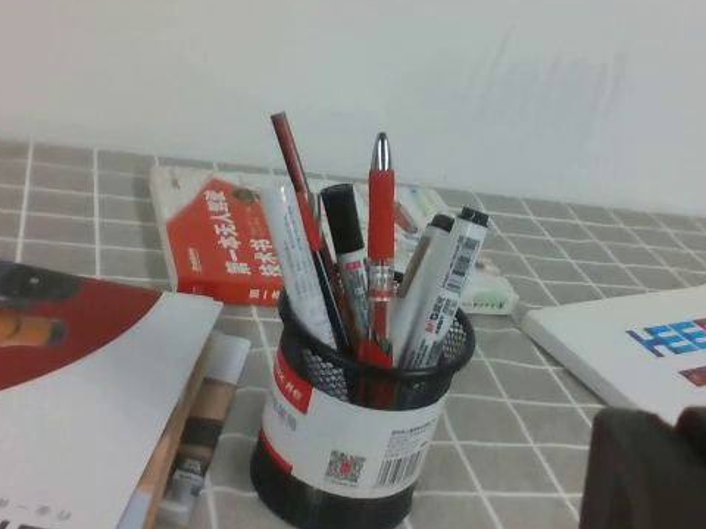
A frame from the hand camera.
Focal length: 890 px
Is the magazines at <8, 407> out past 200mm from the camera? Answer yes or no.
Yes.

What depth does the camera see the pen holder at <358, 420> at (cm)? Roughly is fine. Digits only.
38

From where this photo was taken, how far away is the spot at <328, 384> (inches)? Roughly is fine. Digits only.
15

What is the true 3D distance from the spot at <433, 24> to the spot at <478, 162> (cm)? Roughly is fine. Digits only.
14

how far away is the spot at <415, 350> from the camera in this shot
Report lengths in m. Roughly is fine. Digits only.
0.41

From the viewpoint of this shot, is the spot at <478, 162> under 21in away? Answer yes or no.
No.

